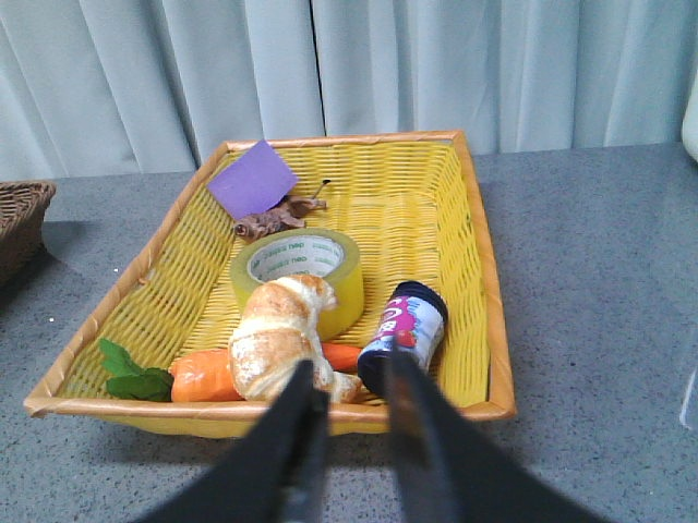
Q: What's the depth of pixel (628,300) in this frame in cm? Roughly is fine. Say it as you would aloud.
A: Forty-six centimetres.
Q: camera to pixel (687,287) distance pls
Use cm. Roughly is fine. Say it as you would aloud.
A: Forty-seven centimetres.
Q: Assess if pixel (157,414) is at a larger distance from the camera than pixel (594,293). True or false?
A: False.
